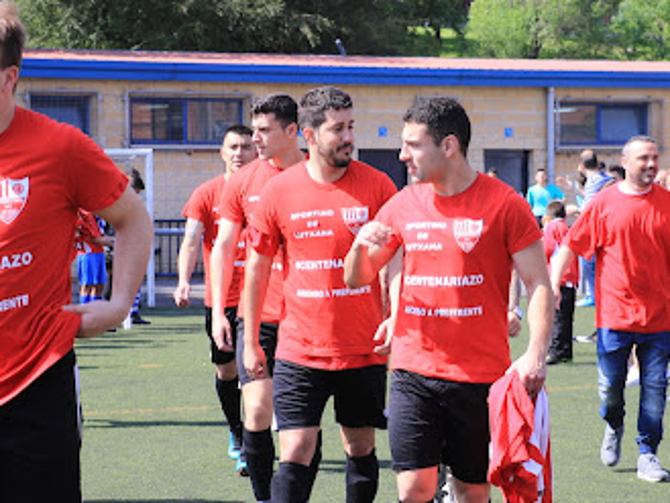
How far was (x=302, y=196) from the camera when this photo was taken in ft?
22.3

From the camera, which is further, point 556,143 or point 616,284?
point 556,143

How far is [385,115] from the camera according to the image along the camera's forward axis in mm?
31049

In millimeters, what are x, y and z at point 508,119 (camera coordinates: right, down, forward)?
(3841, -2939, 32445)

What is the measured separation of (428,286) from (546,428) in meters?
0.77

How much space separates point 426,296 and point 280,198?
3.88ft

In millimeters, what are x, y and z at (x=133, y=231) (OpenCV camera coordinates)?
(-619, -63, 4452)

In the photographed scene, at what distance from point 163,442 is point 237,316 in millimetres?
2645

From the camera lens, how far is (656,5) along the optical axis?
66.0m

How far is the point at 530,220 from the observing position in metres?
5.86

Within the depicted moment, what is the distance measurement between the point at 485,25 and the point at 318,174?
62.6m

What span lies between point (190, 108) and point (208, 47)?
47.7 feet

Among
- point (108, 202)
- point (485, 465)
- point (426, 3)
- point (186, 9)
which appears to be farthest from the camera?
point (426, 3)

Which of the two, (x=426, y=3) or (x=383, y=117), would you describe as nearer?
(x=383, y=117)

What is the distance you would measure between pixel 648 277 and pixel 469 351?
3.84m

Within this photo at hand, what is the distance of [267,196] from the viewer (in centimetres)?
687

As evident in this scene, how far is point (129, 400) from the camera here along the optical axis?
13.4 m

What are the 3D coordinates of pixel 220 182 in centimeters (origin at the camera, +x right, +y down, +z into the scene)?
(-72, -44, 922)

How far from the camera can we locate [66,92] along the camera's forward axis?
29009mm

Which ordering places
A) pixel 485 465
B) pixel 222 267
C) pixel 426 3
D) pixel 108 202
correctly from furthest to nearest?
pixel 426 3 > pixel 222 267 > pixel 485 465 > pixel 108 202

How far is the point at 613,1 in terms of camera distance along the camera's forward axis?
70.3 meters

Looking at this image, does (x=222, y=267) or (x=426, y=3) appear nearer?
(x=222, y=267)

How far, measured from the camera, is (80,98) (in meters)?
29.2
